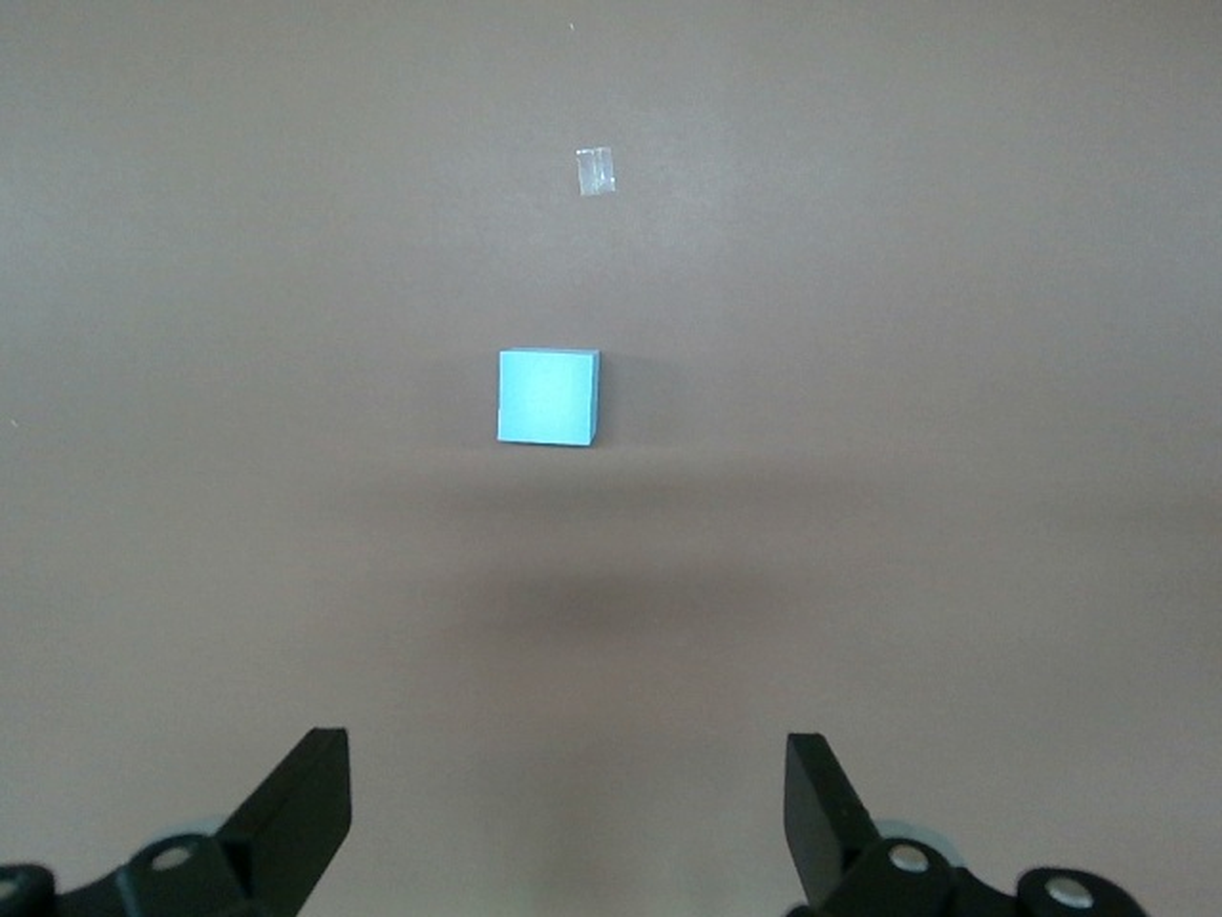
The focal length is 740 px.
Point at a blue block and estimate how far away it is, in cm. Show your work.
Position in the image: (548, 386)
Edges: (501, 395), (596, 398)
Size in the image = √((596 − 501)² + (398 − 395)²) = 95 px
True size ≈ 6.3 cm
Distance = focal length × true size ÷ size in the image = 740 × 6.3 ÷ 95 = 49.1 cm
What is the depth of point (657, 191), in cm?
50.5
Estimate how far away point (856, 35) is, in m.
0.48
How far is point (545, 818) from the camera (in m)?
0.61
